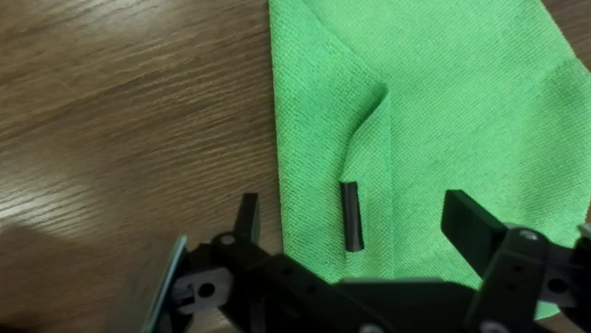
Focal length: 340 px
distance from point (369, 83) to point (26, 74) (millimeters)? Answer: 184
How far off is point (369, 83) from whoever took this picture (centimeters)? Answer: 18.8
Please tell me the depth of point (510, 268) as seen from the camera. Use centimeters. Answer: 9.0
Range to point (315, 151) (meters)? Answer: 0.198
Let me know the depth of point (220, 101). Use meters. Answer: 0.195
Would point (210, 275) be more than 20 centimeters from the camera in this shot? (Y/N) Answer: N
